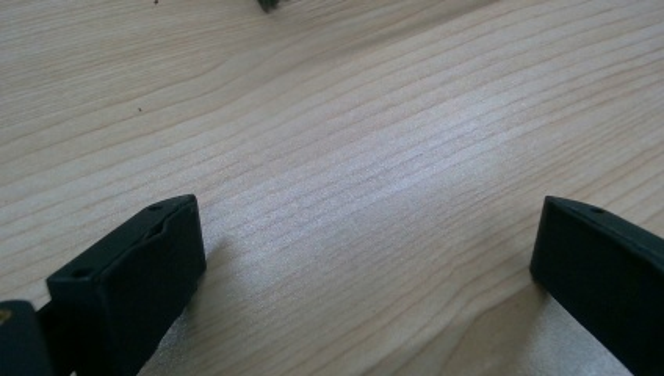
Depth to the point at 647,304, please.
The camera is 2.3 in from the point at 647,304.
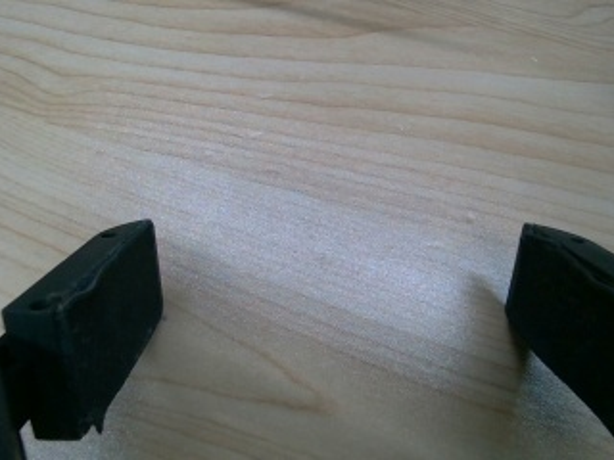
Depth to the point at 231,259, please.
The camera is 4.2 in from the point at 231,259.
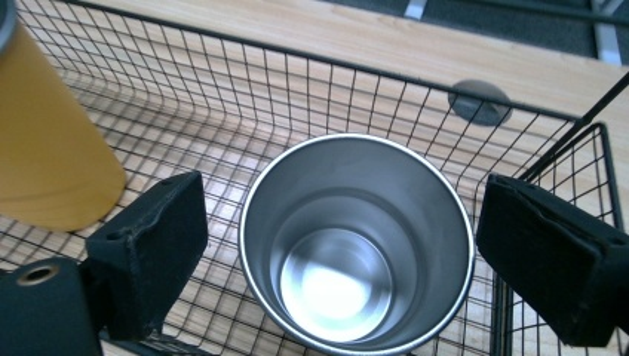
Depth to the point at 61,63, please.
The camera is 10.5 in from the point at 61,63.
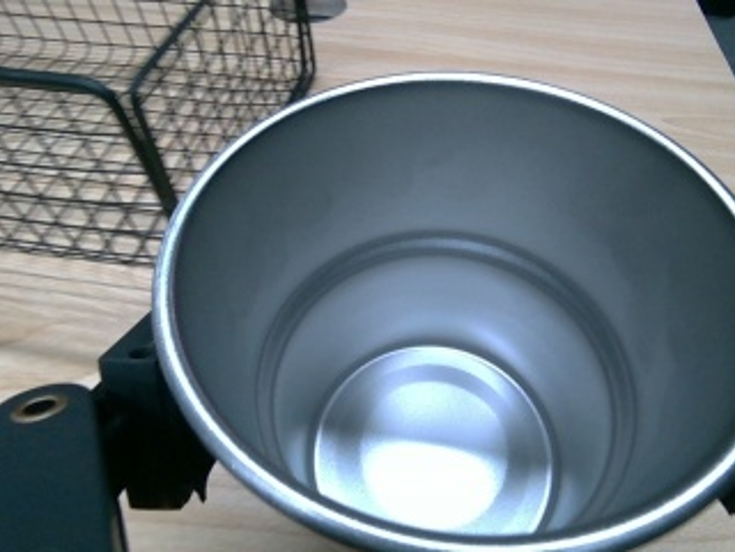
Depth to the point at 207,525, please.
The camera is 5.2 in from the point at 207,525.
